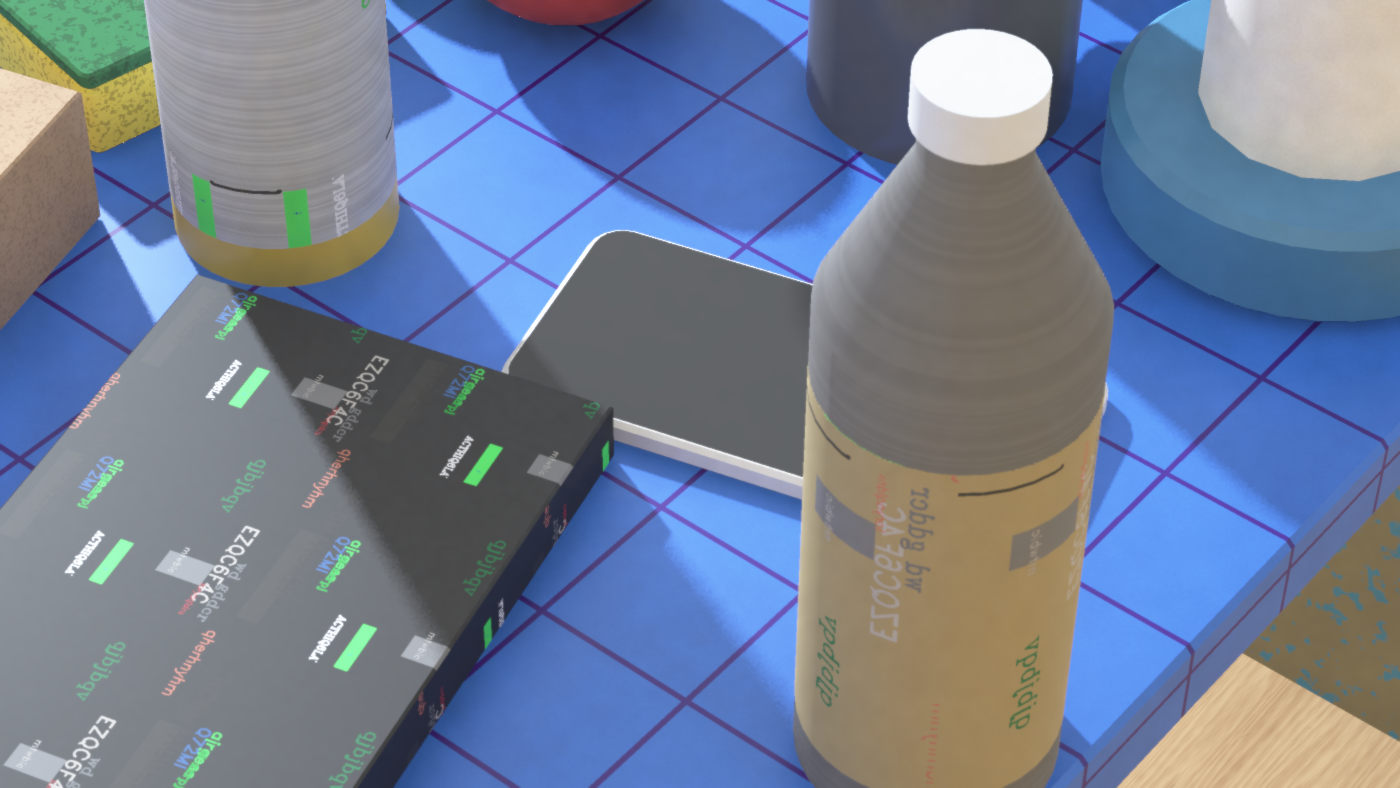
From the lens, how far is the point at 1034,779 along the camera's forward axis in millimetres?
831

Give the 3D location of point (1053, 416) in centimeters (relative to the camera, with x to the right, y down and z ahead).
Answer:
(7.9, 0.5, 73.5)

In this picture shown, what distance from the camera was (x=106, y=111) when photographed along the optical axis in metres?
1.008

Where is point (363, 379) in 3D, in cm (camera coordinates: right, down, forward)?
(-9.3, -0.4, 91.9)

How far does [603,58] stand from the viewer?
1055 millimetres

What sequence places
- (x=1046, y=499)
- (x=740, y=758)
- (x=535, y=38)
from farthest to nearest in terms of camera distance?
(x=535, y=38) → (x=740, y=758) → (x=1046, y=499)

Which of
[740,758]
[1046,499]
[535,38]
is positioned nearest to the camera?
[1046,499]

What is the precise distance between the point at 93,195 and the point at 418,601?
0.669ft

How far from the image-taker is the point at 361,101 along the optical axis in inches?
37.22

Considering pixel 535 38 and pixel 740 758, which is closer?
pixel 740 758

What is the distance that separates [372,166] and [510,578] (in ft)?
0.503

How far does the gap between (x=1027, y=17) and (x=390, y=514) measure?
0.252 m

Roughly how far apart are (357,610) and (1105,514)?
20.9cm

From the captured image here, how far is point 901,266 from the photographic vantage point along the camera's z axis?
721 millimetres

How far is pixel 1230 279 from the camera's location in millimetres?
963

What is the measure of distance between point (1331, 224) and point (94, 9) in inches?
14.99

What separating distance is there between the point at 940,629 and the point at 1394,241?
0.242 metres

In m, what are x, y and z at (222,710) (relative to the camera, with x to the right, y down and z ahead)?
(-0.120, 0.080, 0.831)

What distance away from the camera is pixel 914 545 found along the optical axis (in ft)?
2.485

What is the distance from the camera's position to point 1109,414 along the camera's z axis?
3.083ft

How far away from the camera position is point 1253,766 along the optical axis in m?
2.021

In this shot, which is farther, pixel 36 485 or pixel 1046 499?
pixel 36 485
